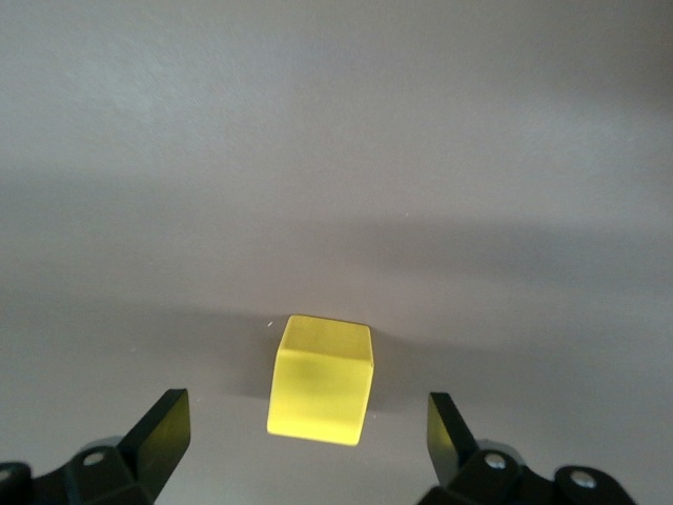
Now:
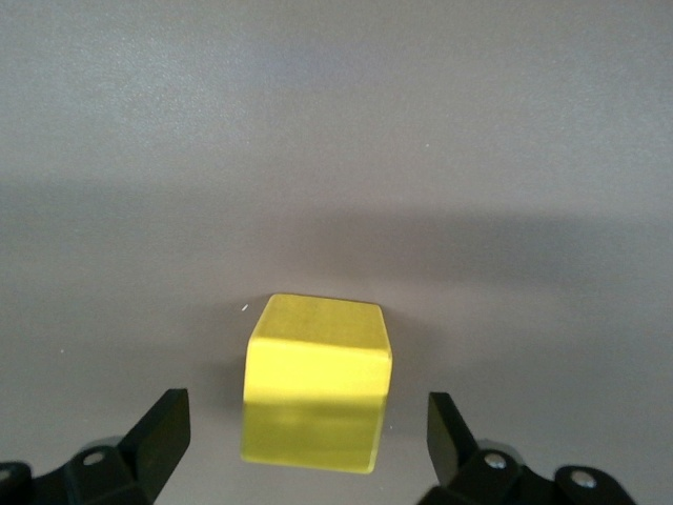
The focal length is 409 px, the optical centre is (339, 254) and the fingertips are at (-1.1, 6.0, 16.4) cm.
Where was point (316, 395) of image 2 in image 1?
[320, 390]
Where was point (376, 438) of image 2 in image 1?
[361, 421]
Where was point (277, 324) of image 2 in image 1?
[296, 340]
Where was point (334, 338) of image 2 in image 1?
[335, 351]
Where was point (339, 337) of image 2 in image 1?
[338, 350]
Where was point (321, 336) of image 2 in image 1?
[326, 349]
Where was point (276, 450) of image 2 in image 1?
[291, 426]
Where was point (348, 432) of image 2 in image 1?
[341, 416]
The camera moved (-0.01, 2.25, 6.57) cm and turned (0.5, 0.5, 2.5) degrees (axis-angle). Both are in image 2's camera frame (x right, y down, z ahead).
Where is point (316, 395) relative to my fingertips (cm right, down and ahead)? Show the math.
Match in image 1: (320, 390)
Lens distortion: small
Corrected for the turn = (320, 390) rotated by (-0.5, -0.5, -2.5) degrees = (322, 395)
Disparity in x = 322 - 316 = 6 px, too small to triangulate
Depth by eye ≈ 14.1 cm
Right of the camera = (x - centre x) · depth / focal length = (316 - 339) · 14.1 / 409 = -0.8 cm
Down from the camera = (y - centre y) · depth / focal length = (395 - 254) · 14.1 / 409 = 4.9 cm
From the fingertips = (right, down, depth) - fingertips = (-0.8, 4.9, 14.1) - (-1.1, 6.0, 16.4) = (0.3, -1.1, -2.3) cm
Would the fingertips close on that exact spot? maybe
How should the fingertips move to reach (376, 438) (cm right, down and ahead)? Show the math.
Match in image 1: (361, 421)
Lens distortion: small
Corrected for the turn = (361, 421) rotated by (-0.5, -0.5, -2.5) degrees = (365, 424)
Disparity in y = 424 - 438 = -14 px
Pixels from centre = 424 - 254 = 170 px
Depth = (focal length · move down - pixels from centre · move ahead) / disparity = (409 · 2.25 - 170 · 6.57) / (-14) = (920.25 - 1116.9) / (-14) = -196.65 / (-14) = 14.0 cm
Right of the camera = (x - centre x) · depth / focal length = (376 - 339) · 14.0 / 409 = 1.3 cm
Down from the camera = (y - centre y) · depth / focal length = (438 - 254) · 14.0 / 409 = 6.3 cm
From the fingertips = (right, down, depth) - fingertips = (1.3, 6.3, 14.0) - (-1.1, 6.0, 16.4) = (2.4, 0.3, -2.4) cm
Would the fingertips close on that exact spot? maybe
